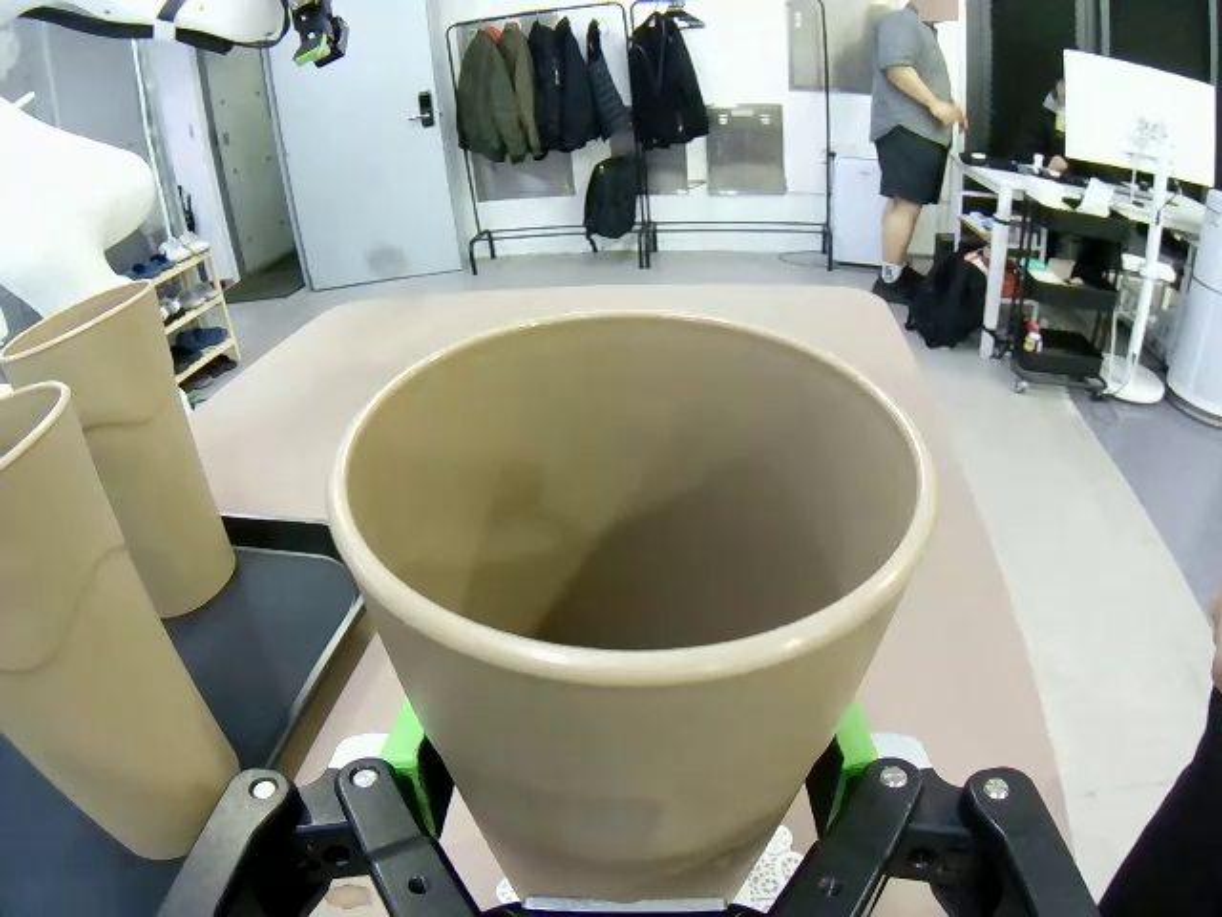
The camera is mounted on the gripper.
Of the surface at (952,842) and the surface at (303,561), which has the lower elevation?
The surface at (303,561).
